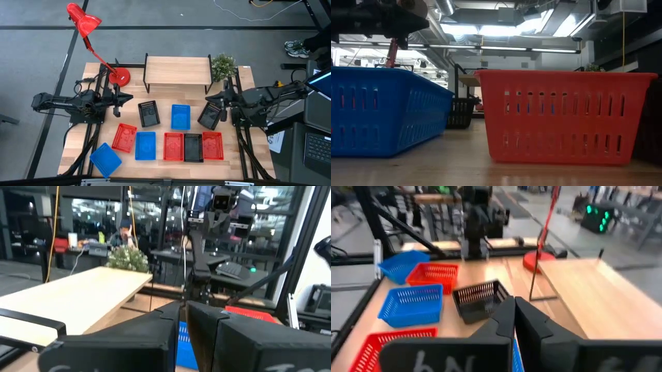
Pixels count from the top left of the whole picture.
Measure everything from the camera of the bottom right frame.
Relative to the gripper, how far over to the left or right is the tilted black basket at x=481, y=299? Answer in meters. left 0.060
how far in front of the tool tip is the tilted black basket at x=481, y=299, along the approach
Answer in meters. Digits only. 0.377
